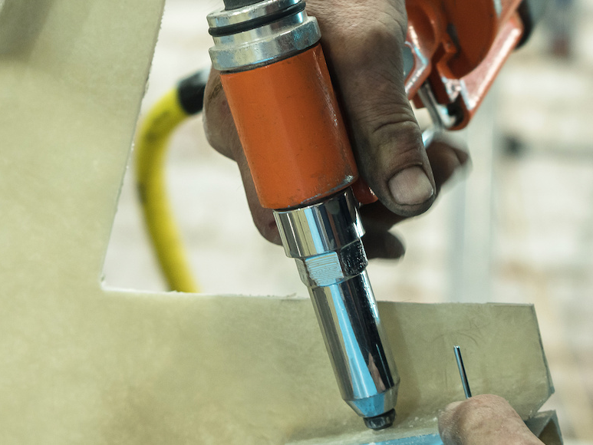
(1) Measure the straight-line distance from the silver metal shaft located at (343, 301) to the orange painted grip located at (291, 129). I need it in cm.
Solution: It comes to 6.6 cm.
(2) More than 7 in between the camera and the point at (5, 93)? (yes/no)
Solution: Yes.
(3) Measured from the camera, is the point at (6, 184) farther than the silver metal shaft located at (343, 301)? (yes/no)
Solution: Yes.
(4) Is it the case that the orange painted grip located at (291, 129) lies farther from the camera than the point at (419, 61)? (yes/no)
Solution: No.
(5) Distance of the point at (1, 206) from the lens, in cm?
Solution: 38.0 cm from the camera.
